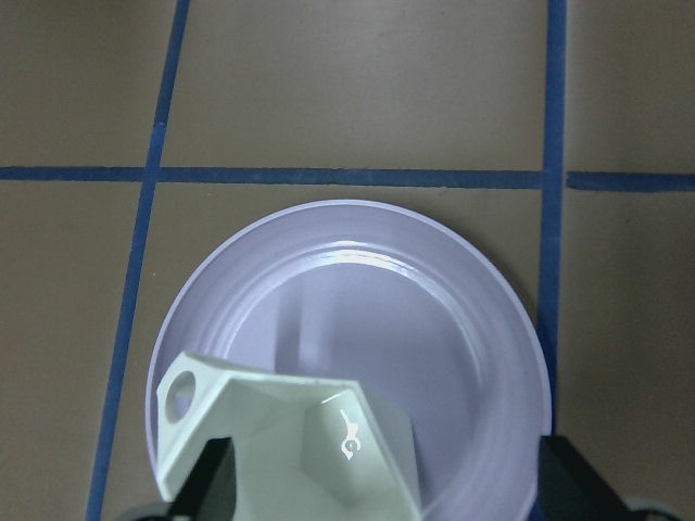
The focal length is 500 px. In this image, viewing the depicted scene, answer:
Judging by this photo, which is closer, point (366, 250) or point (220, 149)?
point (366, 250)

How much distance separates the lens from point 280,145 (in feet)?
0.990

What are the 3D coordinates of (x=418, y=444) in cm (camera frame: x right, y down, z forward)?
(3.3, 9.2, 24.9)

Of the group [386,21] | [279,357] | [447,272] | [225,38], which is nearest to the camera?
[447,272]

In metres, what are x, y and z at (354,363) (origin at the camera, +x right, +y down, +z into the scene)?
(0.001, 0.054, 0.264)

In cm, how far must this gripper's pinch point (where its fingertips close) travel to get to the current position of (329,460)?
10.1

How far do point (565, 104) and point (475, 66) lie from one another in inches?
2.12

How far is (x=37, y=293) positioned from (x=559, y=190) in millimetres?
321

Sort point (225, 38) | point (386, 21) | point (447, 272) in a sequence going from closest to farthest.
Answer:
1. point (447, 272)
2. point (386, 21)
3. point (225, 38)

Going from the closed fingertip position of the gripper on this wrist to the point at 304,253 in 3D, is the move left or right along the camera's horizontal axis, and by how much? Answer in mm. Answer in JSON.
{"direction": "left", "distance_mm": 38}

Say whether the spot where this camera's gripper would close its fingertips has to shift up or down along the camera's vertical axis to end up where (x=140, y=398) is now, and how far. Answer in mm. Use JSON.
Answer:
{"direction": "down", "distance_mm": 23}

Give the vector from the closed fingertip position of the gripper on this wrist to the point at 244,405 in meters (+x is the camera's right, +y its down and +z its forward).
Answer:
(-0.054, -0.001, 0.036)

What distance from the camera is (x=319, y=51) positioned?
307 mm

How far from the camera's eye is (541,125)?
0.269m

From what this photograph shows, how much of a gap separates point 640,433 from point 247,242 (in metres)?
0.213

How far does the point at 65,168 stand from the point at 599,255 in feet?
1.084

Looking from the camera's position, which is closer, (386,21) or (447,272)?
(447,272)

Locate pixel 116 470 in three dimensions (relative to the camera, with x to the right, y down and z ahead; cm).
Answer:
(-13.5, 12.1, 28.7)

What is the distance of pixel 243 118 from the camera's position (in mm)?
311

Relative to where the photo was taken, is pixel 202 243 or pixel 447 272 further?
pixel 202 243

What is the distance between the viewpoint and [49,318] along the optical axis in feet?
1.037

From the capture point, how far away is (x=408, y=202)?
0.277 metres

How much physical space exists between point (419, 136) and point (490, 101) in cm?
4.3

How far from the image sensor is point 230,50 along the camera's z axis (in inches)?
12.68

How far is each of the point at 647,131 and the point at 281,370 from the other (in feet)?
0.747

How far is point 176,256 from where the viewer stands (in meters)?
0.304

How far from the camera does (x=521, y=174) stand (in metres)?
0.266
